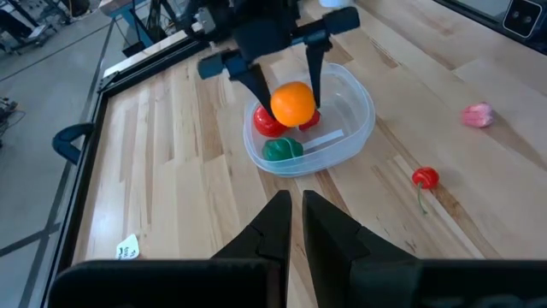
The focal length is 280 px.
Operator: Real-world size check: is the red tomato at <426, 175> or the orange ball larger?
a: the red tomato b: the orange ball
Robot: b
Operator: To reach the green pepper, does the red tomato at <426, 175> need to go left or right, judging by the image?
a: left b: right
Robot: a
Operator: Moving the orange ball toward the red tomato at <426, 175>: is that a move to the left or to the right in this view?
a: left b: right
Robot: b
Operator: On the screen, to get to the green pepper, which vertical direction does the orange ball need to take?
a: down b: up
Robot: a
